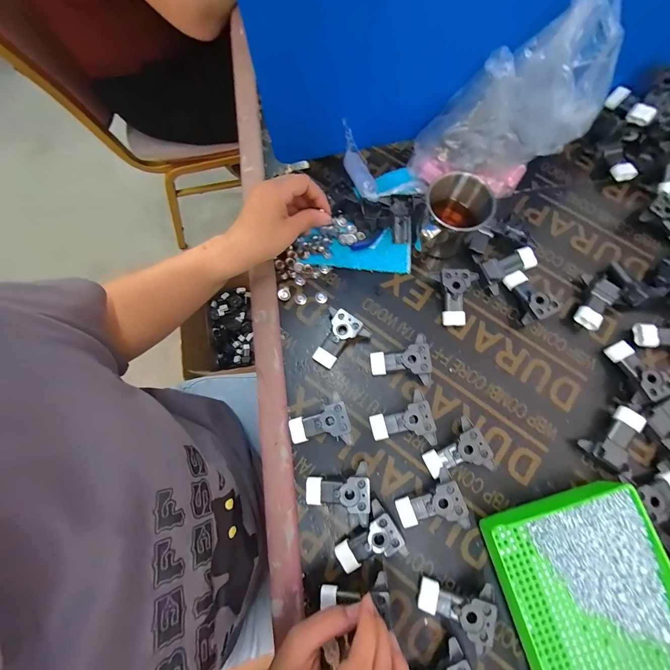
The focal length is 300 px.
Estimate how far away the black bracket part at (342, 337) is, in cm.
35.4
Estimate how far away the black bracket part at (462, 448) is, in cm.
32.2
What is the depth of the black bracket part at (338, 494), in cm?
31.3
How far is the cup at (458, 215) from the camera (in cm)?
35.8
